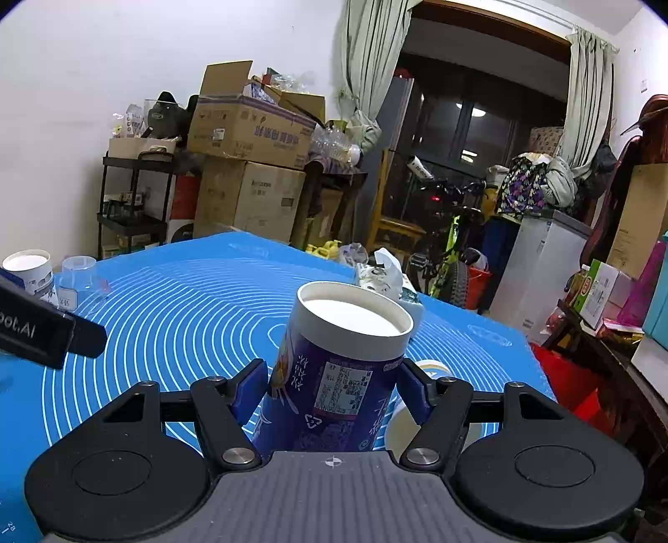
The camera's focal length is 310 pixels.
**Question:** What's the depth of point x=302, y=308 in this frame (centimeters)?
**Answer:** 12.7 centimeters

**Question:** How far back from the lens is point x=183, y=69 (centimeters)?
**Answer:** 109.1 centimeters

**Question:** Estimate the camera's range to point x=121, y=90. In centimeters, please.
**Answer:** 89.5 centimeters

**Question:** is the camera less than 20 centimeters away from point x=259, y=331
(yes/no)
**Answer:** No

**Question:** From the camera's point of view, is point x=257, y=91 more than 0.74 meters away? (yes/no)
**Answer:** Yes

